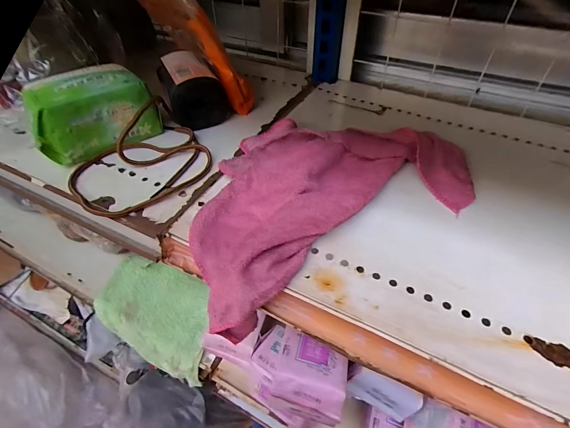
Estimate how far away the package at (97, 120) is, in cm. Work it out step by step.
Opposite edges: (31, 131), (150, 91)
Actual span ≈ 13.4 cm
Span in the image = √((150 - 31)² + (131 - 91)²) = 126 px
Focal length ≈ 320 px
Depth = focal length · actual span / span in the image = 320 · 13.4 / 126 = 34.0 cm
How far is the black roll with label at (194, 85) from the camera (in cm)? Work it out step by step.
Opposite edges: (179, 50), (207, 128)
Actual span ≈ 9.9 cm
Span in the image = √((207 - 179)² + (128 - 50)²) = 83 px
Depth = focal length · actual span / span in the image = 320 · 9.9 / 83 = 38.2 cm
